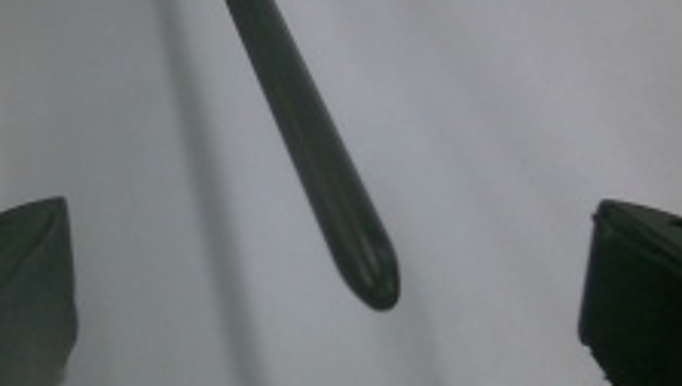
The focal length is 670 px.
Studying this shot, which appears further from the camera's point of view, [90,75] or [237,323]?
[90,75]

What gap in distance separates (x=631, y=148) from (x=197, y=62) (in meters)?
0.12

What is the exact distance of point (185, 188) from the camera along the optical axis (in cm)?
18.7

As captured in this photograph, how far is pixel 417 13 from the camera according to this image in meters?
0.20

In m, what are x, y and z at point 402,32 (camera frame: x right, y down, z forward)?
(0.018, -0.048, 0.200)

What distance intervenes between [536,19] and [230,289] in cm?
11.8

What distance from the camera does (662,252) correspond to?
8.3 centimetres

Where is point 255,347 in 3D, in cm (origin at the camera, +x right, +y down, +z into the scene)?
(-2.3, 4.1, 17.5)

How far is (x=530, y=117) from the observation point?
192 millimetres

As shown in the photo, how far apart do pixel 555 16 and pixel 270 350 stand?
0.13 m

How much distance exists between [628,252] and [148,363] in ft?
0.42

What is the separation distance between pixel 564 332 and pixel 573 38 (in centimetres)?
8.4

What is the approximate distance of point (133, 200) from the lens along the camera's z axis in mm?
186

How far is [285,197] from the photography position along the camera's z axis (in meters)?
0.19

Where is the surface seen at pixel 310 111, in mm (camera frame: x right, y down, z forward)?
(-4, -11, 93)

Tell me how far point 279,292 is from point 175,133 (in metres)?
0.06

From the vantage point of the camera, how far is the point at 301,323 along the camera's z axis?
6.97 inches

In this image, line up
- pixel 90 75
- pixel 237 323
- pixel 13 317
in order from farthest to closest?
pixel 90 75
pixel 237 323
pixel 13 317

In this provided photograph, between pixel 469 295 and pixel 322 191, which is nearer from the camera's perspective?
pixel 322 191

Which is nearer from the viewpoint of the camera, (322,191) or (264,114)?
(322,191)

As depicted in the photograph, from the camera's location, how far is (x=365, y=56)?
0.20 m

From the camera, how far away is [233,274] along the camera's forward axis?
0.18m

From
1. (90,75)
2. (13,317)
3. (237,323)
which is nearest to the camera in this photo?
(13,317)
